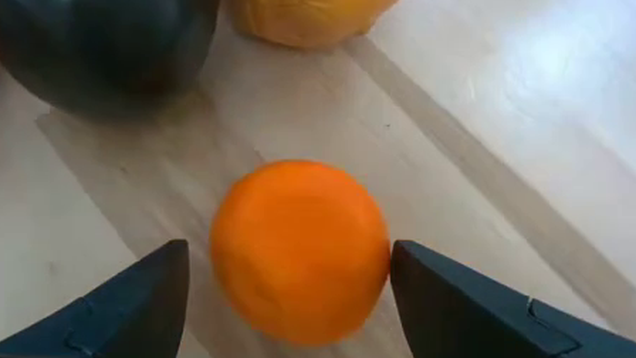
the small orange physical width ... 4.1 cm
the small orange observed depth ... 10.3 cm
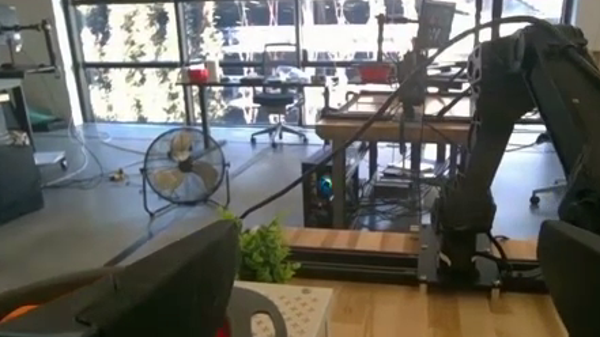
the fan @ x=185, y=165 physical width ... 56.3 cm
the fan @ x=185, y=165 observed depth ... 313.1 cm
